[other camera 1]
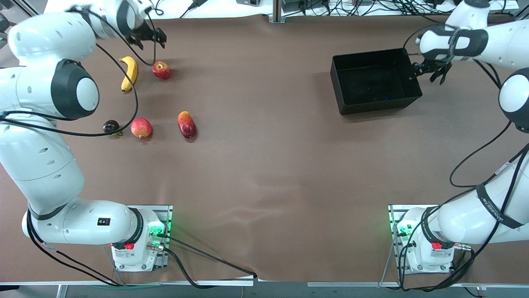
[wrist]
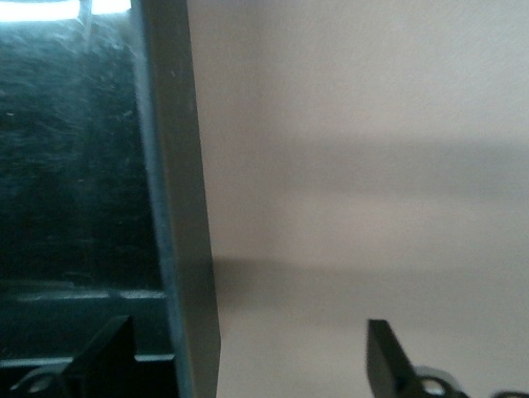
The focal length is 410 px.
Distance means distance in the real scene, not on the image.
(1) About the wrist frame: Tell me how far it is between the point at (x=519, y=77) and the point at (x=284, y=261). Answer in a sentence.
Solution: It comes to 15.6cm.
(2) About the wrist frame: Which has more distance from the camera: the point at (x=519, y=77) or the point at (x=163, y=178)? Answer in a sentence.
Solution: The point at (x=519, y=77) is more distant.
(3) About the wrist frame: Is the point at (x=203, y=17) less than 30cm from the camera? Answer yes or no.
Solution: yes
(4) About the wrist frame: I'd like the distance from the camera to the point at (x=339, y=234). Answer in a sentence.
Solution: The point at (x=339, y=234) sits about 22.4cm away.
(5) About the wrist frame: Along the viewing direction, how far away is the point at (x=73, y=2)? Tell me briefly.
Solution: 19.4cm.
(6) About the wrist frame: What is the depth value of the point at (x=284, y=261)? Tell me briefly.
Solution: Estimated at 23.0cm.
